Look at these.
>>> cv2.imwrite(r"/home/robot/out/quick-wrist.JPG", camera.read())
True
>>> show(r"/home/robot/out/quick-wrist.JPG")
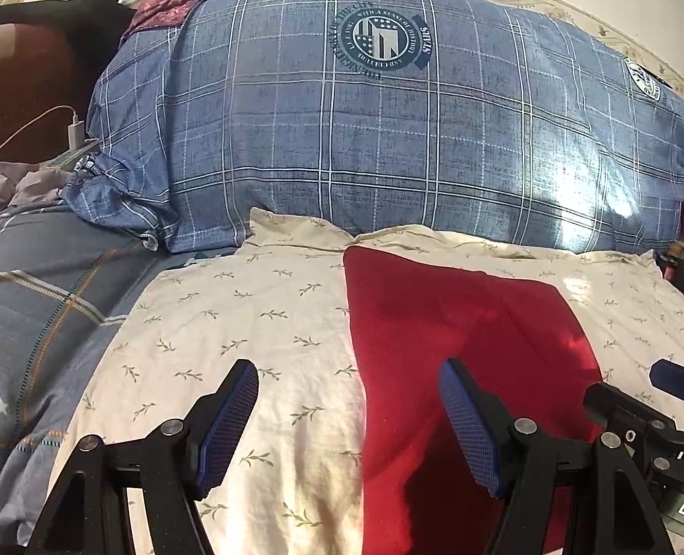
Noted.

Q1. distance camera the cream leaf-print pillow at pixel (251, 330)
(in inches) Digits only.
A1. 11.4

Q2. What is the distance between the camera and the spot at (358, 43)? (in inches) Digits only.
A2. 15.0

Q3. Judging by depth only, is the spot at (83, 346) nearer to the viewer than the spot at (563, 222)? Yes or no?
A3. Yes.

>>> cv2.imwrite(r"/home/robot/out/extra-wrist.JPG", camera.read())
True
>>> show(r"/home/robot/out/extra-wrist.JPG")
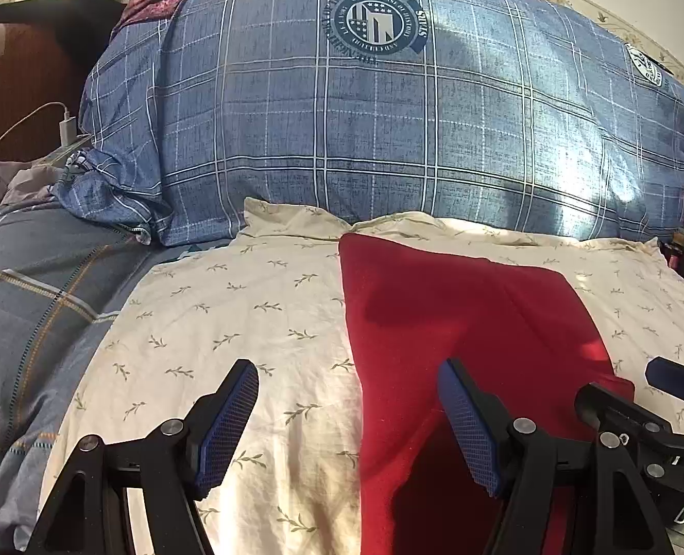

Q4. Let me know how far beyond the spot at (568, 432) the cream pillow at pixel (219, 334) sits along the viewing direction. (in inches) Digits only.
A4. 5.7

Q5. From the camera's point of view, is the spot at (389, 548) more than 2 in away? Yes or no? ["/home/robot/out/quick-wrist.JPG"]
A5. Yes.

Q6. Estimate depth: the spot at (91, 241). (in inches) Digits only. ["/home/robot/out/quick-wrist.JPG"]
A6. 13.3

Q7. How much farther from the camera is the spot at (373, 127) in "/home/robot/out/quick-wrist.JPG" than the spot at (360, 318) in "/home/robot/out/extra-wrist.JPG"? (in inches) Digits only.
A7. 8.4

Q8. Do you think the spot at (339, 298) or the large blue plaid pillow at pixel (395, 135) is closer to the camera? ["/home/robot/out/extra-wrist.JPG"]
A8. spot at (339, 298)

